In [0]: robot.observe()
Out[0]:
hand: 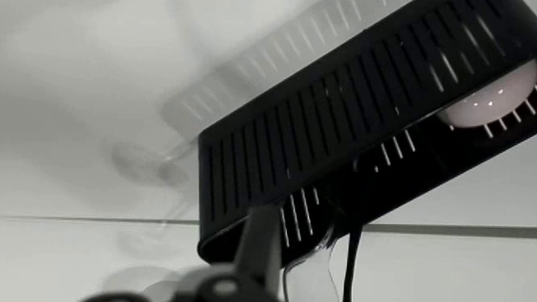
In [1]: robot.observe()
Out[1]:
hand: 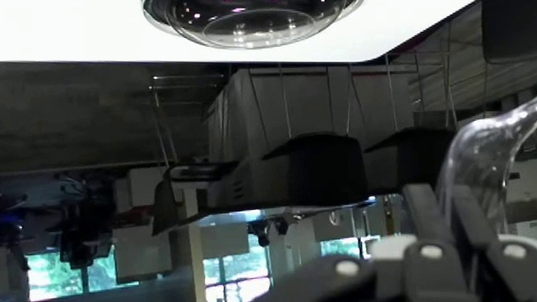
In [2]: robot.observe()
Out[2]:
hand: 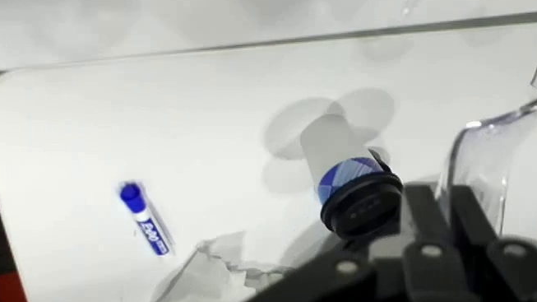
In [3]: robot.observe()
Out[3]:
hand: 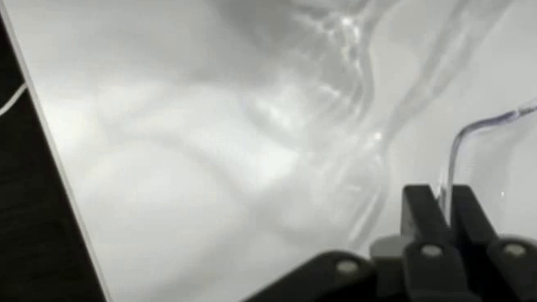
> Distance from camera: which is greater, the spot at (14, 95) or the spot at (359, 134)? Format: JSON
{"result": "spot at (14, 95)"}
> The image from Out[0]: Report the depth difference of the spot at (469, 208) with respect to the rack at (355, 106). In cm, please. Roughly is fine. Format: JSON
{"result_cm": 22}
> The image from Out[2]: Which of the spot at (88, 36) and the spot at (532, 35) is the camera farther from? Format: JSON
{"result": "spot at (532, 35)"}
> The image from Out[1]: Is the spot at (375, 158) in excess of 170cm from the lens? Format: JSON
{"result": true}
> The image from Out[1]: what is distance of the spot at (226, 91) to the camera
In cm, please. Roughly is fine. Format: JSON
{"result_cm": 404}
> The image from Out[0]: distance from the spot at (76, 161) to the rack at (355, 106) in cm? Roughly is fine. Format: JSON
{"result_cm": 23}
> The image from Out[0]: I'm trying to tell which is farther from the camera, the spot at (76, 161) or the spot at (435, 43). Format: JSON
{"result": "spot at (76, 161)"}
